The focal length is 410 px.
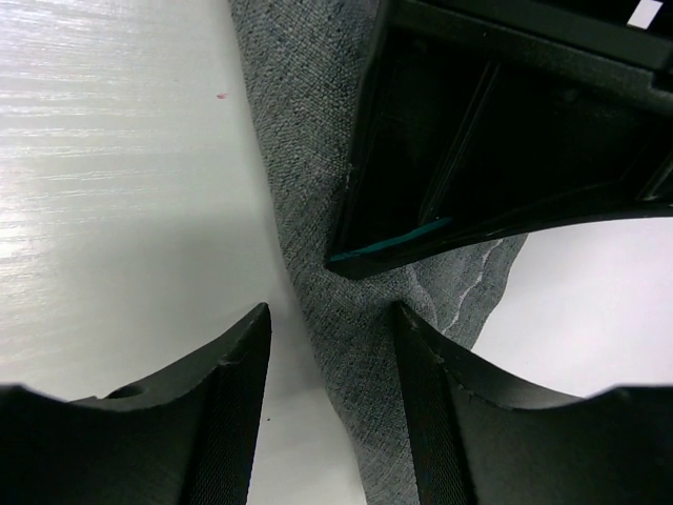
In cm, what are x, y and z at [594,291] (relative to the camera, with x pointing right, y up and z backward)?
(17.2, -2.6, -27.0)

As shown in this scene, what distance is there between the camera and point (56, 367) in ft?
0.401

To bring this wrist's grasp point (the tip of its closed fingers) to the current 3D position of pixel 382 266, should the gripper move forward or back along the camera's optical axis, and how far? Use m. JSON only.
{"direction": "back", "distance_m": 0.020}

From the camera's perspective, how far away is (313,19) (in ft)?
0.424

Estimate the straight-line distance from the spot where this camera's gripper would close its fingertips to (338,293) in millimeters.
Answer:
8

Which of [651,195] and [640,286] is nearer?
[651,195]

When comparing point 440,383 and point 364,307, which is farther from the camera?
point 364,307

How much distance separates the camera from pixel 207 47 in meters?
0.121

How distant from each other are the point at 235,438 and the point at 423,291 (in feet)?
0.340

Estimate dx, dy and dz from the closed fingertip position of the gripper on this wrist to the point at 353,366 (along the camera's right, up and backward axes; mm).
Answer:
(9, -23, -12)

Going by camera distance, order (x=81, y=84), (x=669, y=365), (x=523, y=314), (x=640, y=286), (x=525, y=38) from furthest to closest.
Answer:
(x=669, y=365) > (x=640, y=286) > (x=523, y=314) > (x=81, y=84) > (x=525, y=38)

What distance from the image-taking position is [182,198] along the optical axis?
0.420 feet

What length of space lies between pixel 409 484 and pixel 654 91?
6.63 inches

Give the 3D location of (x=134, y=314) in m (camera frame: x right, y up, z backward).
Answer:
(-0.063, -0.019, -0.130)

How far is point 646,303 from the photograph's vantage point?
316 millimetres

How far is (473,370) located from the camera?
0.087 metres

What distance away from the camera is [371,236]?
12.3 cm

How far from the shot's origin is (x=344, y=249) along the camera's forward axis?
0.427 ft

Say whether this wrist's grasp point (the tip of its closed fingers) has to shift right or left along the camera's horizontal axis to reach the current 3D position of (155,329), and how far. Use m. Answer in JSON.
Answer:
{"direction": "left", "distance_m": 0.057}

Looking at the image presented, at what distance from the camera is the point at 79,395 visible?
5.02 inches

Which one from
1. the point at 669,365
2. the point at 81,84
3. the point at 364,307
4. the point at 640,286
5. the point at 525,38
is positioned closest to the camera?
the point at 525,38

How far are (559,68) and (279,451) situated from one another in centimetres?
16.7

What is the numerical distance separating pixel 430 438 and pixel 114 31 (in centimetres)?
13.0

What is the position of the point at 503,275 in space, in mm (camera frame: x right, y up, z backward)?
(84, -11, -205)

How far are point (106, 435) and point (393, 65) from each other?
0.081 meters

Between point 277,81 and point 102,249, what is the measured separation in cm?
7.4

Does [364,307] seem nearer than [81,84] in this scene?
No
